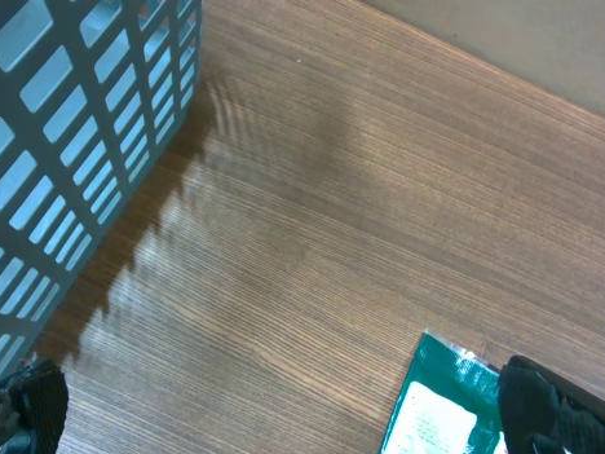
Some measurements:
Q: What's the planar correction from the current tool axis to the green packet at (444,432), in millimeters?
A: right: 114 millimeters and down: 188 millimeters
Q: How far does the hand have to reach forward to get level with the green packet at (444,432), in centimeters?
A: 13.6 centimeters
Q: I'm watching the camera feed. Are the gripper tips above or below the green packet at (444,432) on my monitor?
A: above
